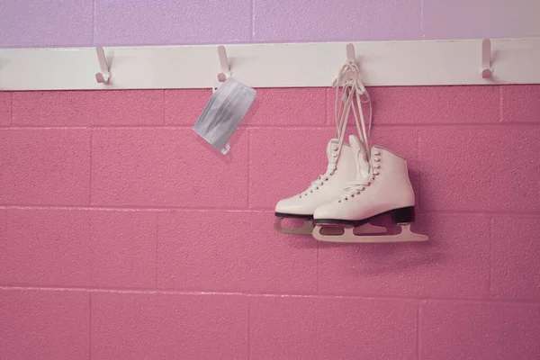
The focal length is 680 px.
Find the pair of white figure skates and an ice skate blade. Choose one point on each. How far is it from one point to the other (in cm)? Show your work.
Pair of white figure skates: pixel (354, 184), depth ≈ 166.5 cm
Ice skate blade: pixel (370, 238), depth ≈ 165.7 cm
Gap across the image ≈ 13.8 cm
Depth gap = 166.5 - 165.7 = 0.8 cm
Total distance = √(gap across the image² + depth gap²) = √(13.8² + 0.8²) = 13.8 cm
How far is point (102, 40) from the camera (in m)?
1.84
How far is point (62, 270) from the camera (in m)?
1.83
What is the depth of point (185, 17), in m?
1.82
